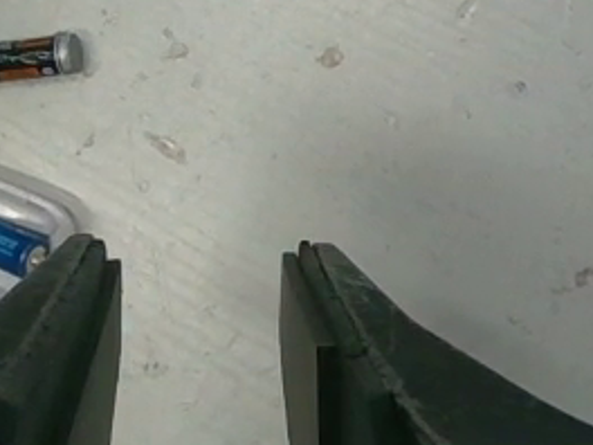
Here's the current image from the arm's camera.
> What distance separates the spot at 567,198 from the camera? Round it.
23 centimeters.
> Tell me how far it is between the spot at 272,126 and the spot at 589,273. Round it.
8 centimeters.
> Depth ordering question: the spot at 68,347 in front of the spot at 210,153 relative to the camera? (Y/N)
Y.
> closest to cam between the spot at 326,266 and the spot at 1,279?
The spot at 326,266.
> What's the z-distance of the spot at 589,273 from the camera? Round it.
23 centimeters.
